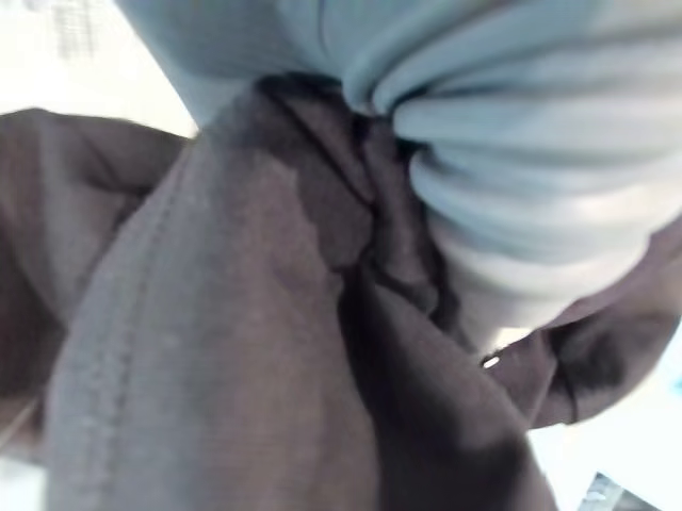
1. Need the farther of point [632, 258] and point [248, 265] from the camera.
point [632, 258]
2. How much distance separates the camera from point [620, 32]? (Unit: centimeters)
3.4 centimetres
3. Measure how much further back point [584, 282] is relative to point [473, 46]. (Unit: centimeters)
3.2 centimetres
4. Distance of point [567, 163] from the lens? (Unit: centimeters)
4.9 centimetres
